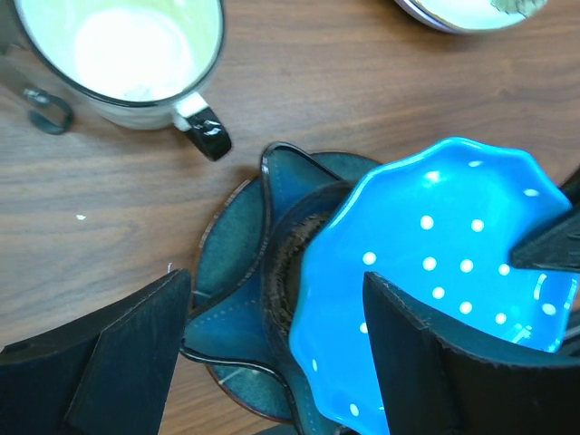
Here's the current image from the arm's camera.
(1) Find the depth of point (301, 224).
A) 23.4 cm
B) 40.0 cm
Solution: A)
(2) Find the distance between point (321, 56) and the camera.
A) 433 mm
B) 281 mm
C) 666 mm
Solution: B)
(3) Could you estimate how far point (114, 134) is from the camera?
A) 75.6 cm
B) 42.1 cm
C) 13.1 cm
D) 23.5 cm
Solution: D)
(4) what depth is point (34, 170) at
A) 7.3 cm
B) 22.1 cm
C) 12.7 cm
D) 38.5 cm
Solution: B)
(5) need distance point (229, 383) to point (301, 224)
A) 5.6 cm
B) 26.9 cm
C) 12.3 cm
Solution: C)
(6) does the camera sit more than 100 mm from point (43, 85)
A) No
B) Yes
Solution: B)
